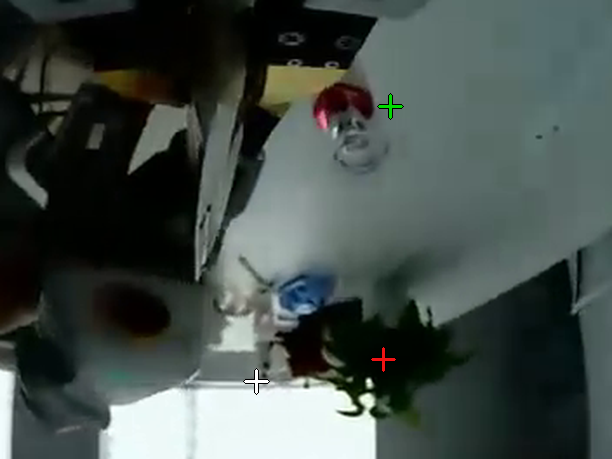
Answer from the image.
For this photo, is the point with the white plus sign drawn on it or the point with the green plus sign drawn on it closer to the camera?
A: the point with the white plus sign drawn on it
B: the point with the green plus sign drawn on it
B
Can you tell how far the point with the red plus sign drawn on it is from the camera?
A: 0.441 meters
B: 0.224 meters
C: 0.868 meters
C
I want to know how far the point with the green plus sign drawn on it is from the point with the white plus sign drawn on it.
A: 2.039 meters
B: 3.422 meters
A
